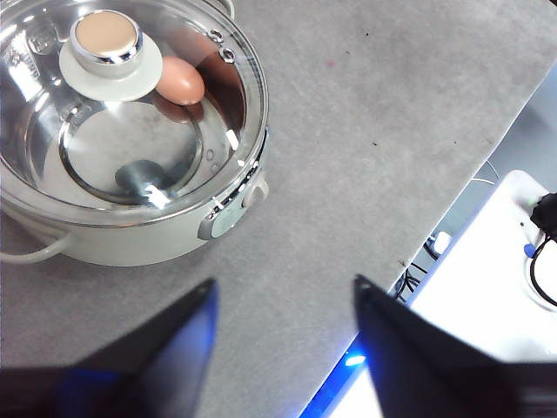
What would it take, sideways and vertically, for the arm to point at the egg?
105 mm to the left, 53 mm up

How far forward, along the gripper's axis, is the egg from the tips of the jaws?
roughly 305 mm

